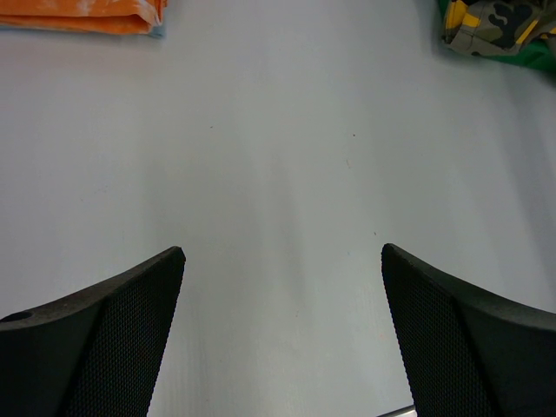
What is the forward (approach-axis) distance from the jaw tips to the cloth @ (107, 16)?
A) 7.2 in
B) 18.7 in
C) 11.6 in
D) 4.5 in
C
Is the cloth @ (107, 16) leftward or rightward of the gripper?
A) right
B) left
B
